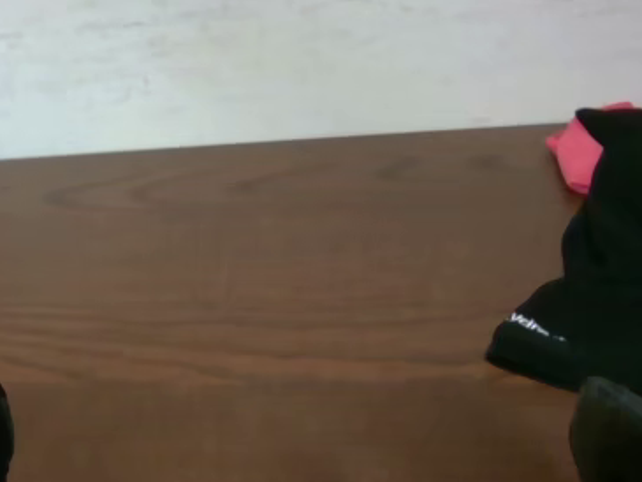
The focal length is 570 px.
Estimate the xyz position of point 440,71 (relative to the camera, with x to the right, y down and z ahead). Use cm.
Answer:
(12.0, -17.1, 57.6)

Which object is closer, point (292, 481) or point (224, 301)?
point (292, 481)

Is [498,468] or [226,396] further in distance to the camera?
[226,396]

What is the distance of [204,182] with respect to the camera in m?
0.563

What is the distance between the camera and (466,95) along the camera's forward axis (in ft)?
1.931

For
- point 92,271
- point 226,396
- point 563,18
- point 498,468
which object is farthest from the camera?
point 563,18

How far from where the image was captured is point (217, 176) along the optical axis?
1.863 ft

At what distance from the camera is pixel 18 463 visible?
0.298m

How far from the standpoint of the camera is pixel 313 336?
0.362m

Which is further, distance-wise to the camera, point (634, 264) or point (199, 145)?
point (199, 145)

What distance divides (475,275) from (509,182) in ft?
0.465

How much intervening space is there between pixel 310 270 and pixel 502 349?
0.491ft

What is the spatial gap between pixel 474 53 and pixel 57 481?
0.503 metres

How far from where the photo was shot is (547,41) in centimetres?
55.4

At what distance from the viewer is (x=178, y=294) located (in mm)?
412

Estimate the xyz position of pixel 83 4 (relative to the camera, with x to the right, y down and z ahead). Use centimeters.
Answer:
(-24.3, -24.2, 56.0)

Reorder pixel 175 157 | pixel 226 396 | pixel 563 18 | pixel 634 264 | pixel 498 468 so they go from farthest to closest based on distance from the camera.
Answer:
pixel 175 157 > pixel 563 18 > pixel 634 264 > pixel 226 396 > pixel 498 468

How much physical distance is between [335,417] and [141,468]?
0.103 meters

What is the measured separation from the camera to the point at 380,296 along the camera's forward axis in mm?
390

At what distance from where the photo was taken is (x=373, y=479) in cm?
27.7

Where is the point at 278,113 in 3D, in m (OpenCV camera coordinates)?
(-0.046, -0.138, 0.612)

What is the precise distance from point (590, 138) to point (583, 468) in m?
0.474

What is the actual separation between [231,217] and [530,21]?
0.338 metres
